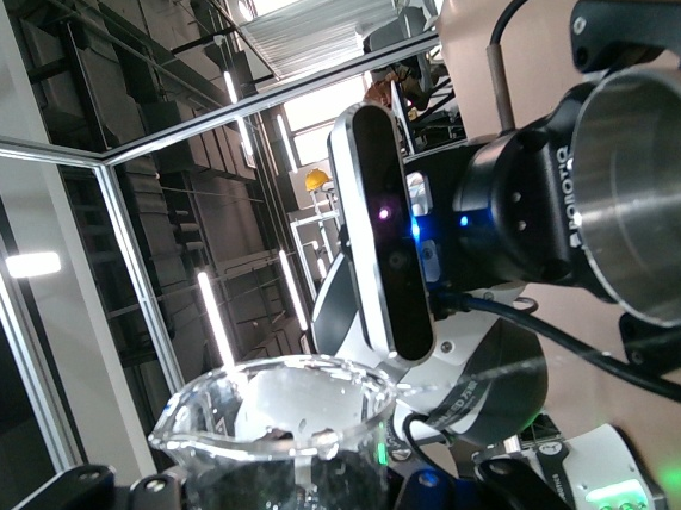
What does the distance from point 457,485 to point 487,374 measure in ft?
0.703

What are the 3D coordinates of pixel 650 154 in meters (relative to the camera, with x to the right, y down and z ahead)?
(0.072, -0.024, 0.108)

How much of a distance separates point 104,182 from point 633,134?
5.513 ft

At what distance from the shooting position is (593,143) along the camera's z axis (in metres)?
0.112

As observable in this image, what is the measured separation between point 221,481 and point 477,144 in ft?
0.653

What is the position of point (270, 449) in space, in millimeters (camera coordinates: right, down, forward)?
(-16, 44, 102)

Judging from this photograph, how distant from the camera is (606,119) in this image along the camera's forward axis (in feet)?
0.356

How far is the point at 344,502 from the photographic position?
0.103 m

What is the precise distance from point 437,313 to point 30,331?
3.742 ft

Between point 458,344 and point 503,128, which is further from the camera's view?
point 458,344

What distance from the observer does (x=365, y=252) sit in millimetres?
204

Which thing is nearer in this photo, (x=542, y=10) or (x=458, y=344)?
(x=458, y=344)

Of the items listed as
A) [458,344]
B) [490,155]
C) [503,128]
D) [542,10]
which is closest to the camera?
[490,155]

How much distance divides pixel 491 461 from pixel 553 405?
4.183 ft

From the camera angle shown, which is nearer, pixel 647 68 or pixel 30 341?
pixel 647 68

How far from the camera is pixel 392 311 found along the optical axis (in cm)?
20.1

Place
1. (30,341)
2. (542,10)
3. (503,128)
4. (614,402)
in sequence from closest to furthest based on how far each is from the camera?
(503,128) → (542,10) → (614,402) → (30,341)

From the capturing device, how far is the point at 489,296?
10.10 inches

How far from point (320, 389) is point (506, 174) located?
0.120 m

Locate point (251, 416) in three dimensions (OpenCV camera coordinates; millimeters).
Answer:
(-26, 47, 132)

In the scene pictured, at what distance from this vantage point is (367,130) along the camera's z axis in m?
0.198

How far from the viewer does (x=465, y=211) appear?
0.714ft

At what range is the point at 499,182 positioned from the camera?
0.195m
